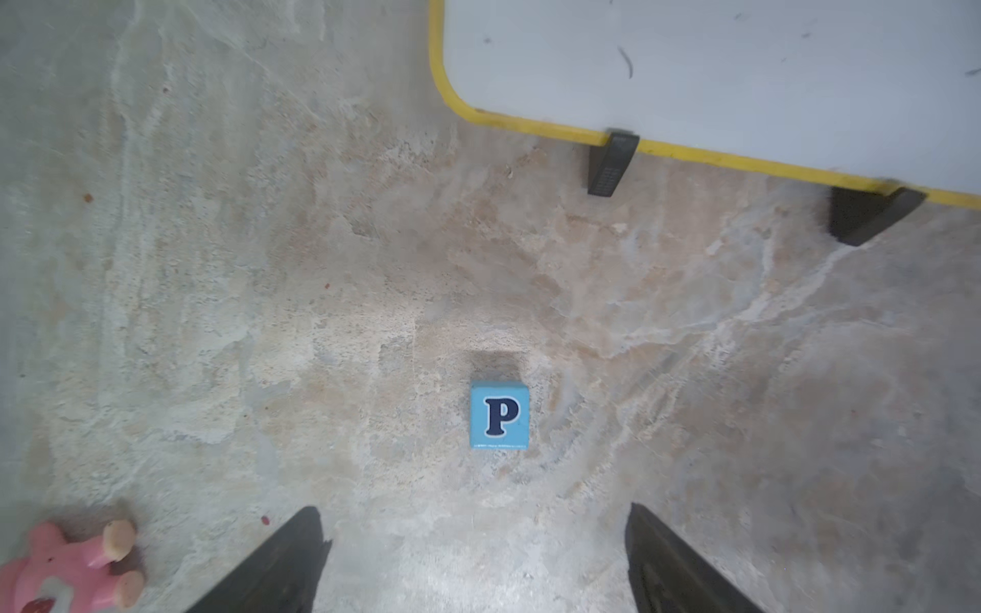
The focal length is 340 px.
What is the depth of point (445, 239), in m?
0.176
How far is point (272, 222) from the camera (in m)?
0.174
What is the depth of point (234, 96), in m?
0.172
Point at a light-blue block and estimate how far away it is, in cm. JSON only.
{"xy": [498, 399], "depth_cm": 16.1}
